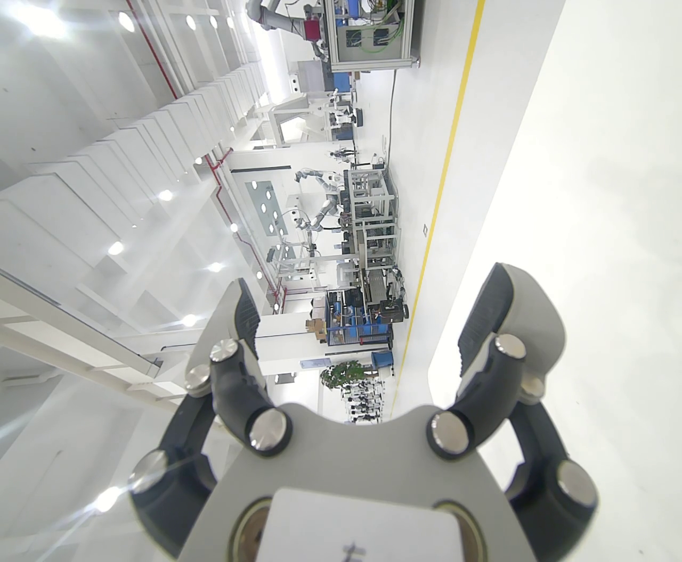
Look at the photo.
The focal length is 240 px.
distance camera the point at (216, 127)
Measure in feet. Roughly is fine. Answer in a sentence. The camera is 13 ft from the point at (216, 127).
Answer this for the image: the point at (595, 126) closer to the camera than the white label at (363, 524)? nope
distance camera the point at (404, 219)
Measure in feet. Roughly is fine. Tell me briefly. About 13 ft from the camera.
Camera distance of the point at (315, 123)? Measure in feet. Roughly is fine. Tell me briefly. Somewhere near 20 ft.
